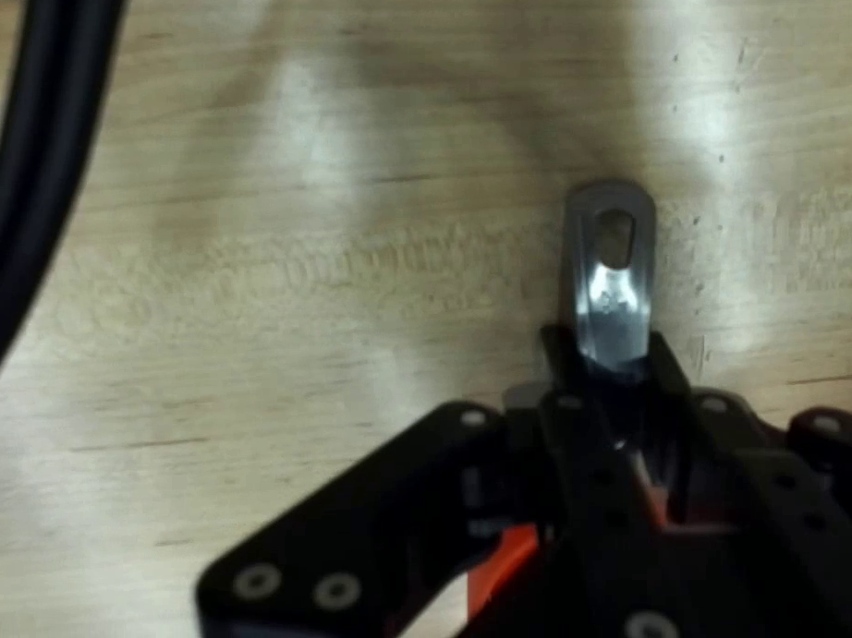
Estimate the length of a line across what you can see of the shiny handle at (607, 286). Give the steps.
Actual size ≈ 4.4 cm
Opposite edges: (605, 377), (611, 180)
Size in pixels = √((611 − 605)² + (377 − 180)²) = 197 px
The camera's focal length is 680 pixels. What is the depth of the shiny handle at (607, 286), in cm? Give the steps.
Depth = focal length × actual size ÷ size in pixels = 680 × 4.4 ÷ 197 = 15.2 cm
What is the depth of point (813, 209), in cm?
16.3
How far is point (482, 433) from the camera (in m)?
0.115
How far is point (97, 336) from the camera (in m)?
0.161
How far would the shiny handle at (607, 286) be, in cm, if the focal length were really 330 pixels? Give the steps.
Depth = focal length × actual size ÷ size in pixels = 330 × 4.4 ÷ 197 = 7.4 cm
